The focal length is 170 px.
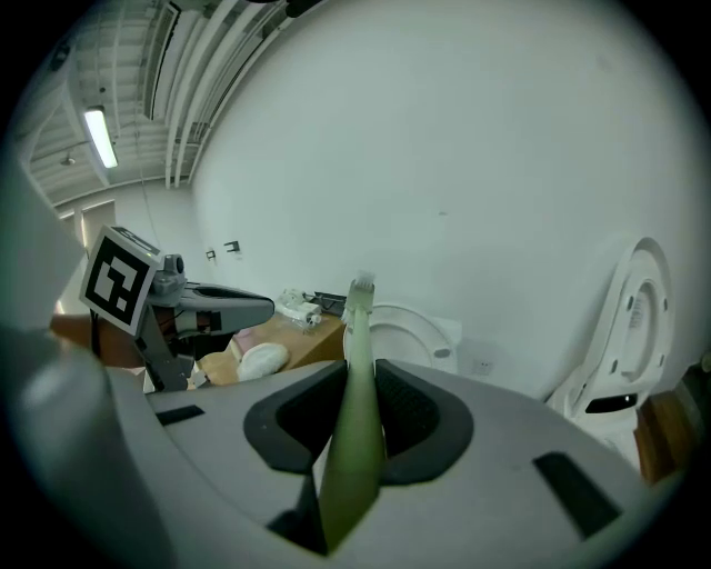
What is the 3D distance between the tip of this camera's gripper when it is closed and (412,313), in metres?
0.336

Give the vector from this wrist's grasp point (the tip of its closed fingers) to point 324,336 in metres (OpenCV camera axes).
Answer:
(-0.128, 0.169, 0.535)

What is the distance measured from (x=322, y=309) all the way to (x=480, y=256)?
2.382 feet

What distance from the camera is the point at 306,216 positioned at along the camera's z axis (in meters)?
0.818

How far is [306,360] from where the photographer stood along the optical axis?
0.540 meters

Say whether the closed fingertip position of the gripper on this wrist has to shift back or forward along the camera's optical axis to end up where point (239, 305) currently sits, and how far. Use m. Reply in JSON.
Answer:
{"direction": "forward", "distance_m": 0.047}

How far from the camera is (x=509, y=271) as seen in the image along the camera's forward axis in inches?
17.01

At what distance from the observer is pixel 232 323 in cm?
15.0

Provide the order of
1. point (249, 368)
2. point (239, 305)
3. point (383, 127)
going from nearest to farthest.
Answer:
point (239, 305), point (249, 368), point (383, 127)

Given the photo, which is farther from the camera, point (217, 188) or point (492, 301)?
point (217, 188)

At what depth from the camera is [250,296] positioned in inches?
7.23

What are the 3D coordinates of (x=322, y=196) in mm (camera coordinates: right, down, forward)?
(-168, -392, 723)

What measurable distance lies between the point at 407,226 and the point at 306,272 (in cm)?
63.4

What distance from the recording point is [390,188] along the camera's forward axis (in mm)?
557

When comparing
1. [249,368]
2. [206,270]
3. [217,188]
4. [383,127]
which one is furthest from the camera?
[206,270]

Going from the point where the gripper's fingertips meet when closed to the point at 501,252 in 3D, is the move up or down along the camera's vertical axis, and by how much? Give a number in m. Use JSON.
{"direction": "up", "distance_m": 0.140}

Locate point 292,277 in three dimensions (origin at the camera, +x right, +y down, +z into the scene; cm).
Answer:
(-42.9, -2.0, 104.4)

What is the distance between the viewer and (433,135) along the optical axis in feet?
1.357

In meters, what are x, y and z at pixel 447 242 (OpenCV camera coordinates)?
(0.295, -0.126, 0.517)

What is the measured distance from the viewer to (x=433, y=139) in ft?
1.377

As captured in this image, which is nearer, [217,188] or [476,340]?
[476,340]

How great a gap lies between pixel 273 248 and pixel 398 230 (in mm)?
872

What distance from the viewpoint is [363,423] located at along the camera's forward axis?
72mm

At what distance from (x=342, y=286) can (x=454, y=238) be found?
0.542m

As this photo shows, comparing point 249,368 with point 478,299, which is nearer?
point 249,368

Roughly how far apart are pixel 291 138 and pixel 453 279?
104.5 cm

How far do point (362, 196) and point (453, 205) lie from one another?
34.1 cm
